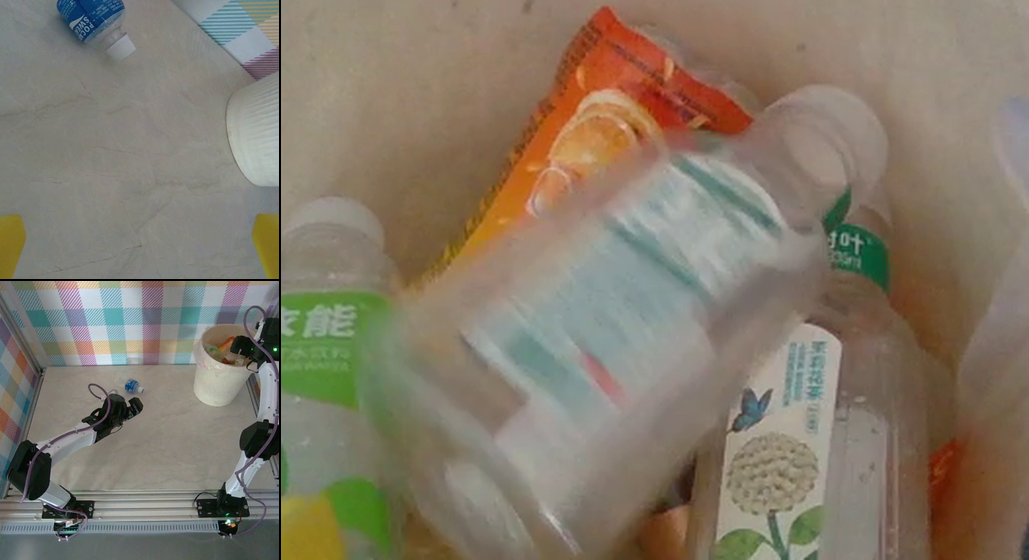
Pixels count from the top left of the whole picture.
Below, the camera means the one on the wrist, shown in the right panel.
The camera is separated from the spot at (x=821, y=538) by 0.186 m.
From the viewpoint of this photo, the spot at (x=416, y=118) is 0.276 m away.
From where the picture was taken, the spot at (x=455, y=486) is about 0.164 m away.
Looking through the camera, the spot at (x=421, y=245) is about 0.310 m away.
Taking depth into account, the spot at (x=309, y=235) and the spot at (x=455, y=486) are 0.114 m apart.
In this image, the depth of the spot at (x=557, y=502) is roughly 0.159 m.
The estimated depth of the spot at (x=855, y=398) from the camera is 0.204 m.
